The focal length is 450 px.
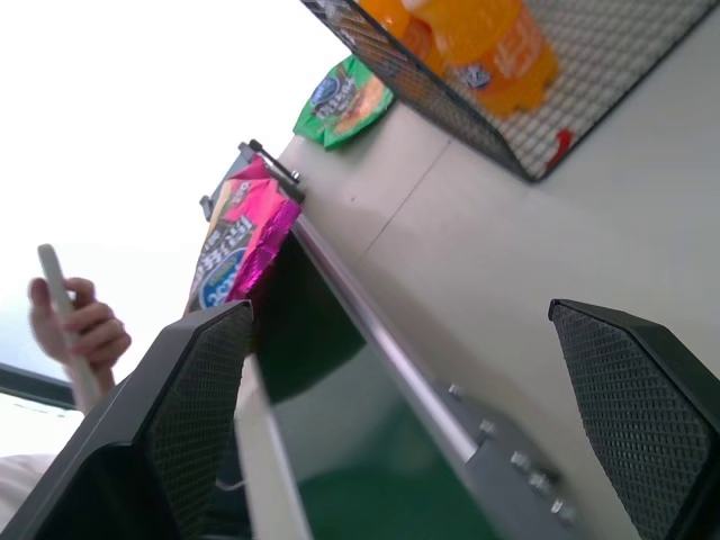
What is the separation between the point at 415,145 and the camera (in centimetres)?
43.5

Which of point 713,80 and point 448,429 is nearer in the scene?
point 448,429

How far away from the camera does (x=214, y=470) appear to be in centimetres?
7.8

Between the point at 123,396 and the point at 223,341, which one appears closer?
the point at 123,396

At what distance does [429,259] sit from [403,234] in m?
0.049

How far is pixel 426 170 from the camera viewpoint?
40.0cm

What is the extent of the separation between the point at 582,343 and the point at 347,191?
42.4 cm

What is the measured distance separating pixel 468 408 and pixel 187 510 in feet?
0.459

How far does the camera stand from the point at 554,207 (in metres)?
0.275

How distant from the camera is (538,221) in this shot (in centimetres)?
27.9

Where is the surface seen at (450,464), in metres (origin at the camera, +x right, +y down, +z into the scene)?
(0.035, 0.073, 0.167)

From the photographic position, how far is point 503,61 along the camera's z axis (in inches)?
11.72

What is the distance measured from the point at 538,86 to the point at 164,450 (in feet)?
1.117

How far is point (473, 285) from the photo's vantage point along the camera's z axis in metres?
0.295

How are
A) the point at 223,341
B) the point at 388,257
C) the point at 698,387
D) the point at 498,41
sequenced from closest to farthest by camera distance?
the point at 698,387 → the point at 223,341 → the point at 498,41 → the point at 388,257

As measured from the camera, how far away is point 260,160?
44.1 cm

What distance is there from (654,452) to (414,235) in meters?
0.308

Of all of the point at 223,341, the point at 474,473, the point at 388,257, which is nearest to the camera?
the point at 223,341

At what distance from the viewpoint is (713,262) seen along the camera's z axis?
0.636 ft

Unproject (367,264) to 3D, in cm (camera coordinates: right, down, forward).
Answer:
(0.9, -0.7, 40.1)

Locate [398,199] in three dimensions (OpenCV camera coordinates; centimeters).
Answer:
(3.8, -6.8, 41.3)

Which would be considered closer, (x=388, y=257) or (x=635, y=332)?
(x=635, y=332)

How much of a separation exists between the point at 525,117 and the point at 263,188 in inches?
8.36
